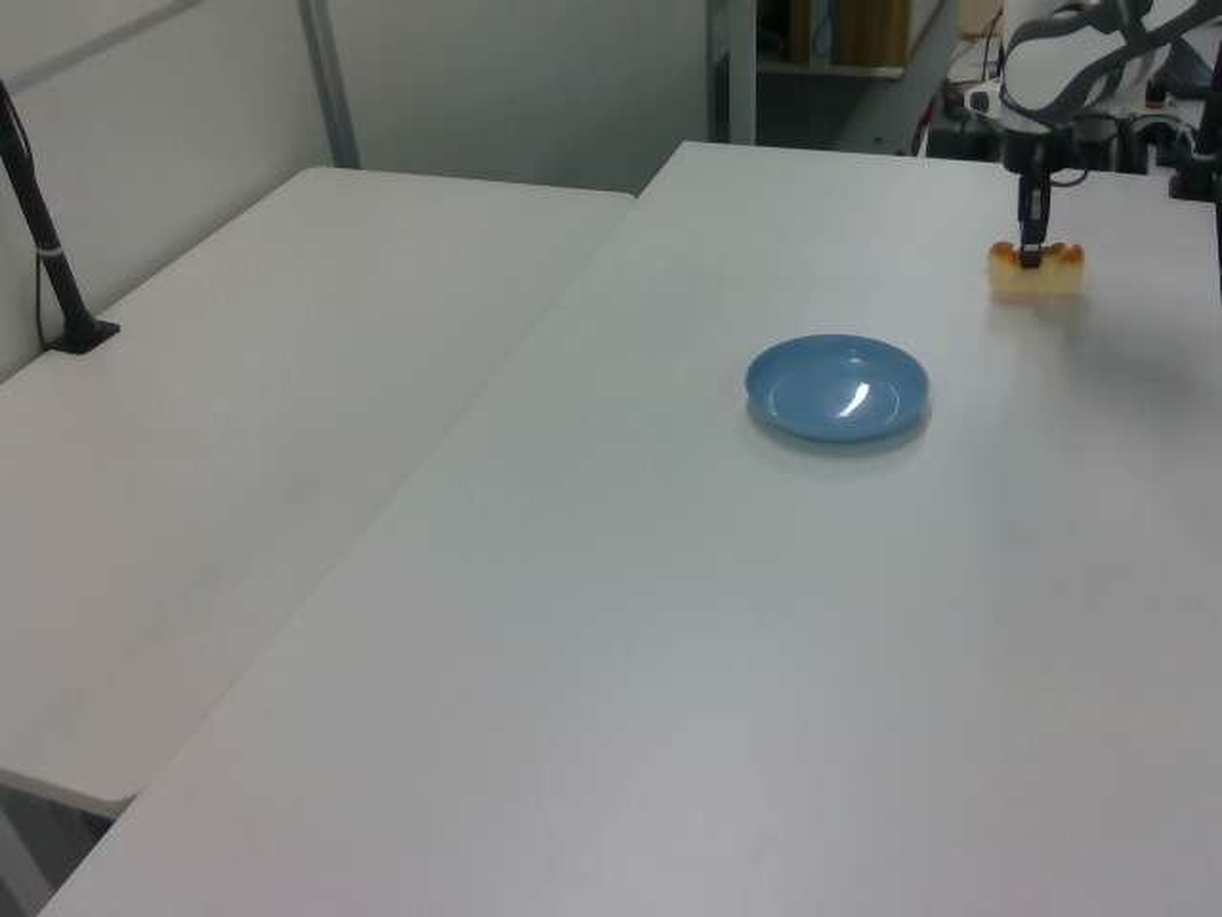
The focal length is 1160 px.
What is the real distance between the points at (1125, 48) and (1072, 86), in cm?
6.4
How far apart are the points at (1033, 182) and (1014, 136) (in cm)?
5.6
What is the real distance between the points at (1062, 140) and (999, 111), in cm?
7.6
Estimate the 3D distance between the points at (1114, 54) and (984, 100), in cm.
25.9
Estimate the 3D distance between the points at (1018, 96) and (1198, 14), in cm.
18.5
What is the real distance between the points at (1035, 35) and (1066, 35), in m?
0.034
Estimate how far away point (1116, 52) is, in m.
1.067
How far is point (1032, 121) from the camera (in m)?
1.271
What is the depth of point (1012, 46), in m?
1.148
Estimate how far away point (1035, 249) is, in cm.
138.3
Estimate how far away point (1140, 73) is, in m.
1.164
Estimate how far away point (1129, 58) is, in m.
1.063
